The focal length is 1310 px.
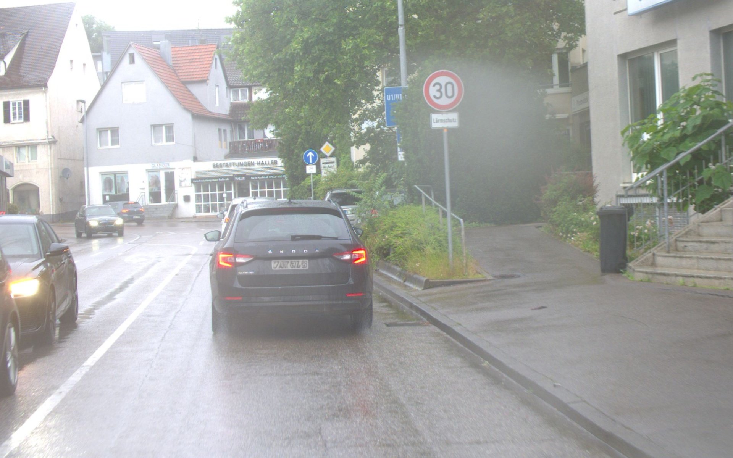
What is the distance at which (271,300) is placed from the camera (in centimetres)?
1317

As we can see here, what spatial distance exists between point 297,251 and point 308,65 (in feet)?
65.3

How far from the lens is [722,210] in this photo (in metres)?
18.0

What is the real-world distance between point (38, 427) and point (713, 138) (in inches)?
461

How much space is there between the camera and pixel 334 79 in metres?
34.8

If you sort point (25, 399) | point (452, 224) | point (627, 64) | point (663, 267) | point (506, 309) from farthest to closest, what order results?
point (627, 64), point (452, 224), point (663, 267), point (506, 309), point (25, 399)

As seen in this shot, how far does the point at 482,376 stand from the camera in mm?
11098

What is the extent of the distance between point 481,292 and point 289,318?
6370 mm

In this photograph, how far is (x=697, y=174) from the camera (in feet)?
60.3

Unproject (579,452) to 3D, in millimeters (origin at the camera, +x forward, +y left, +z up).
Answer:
(7978, -1315, -1383)

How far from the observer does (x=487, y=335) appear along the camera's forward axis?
43.7 ft

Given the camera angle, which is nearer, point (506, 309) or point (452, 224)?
point (506, 309)

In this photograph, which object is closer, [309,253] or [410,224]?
[309,253]

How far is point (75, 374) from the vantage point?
39.1 feet

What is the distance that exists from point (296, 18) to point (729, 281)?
2322 cm

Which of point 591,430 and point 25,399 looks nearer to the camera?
point 591,430

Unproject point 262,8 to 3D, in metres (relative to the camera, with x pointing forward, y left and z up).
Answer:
(33.32, 2.60, 5.46)

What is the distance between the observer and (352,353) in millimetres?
12859

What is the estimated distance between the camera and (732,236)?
16.3 meters

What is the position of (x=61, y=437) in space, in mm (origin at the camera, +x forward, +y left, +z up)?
(8600, 1989, -1393)

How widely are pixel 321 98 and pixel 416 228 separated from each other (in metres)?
13.4

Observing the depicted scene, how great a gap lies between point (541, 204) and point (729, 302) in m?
13.1

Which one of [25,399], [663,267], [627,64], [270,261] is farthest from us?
[627,64]
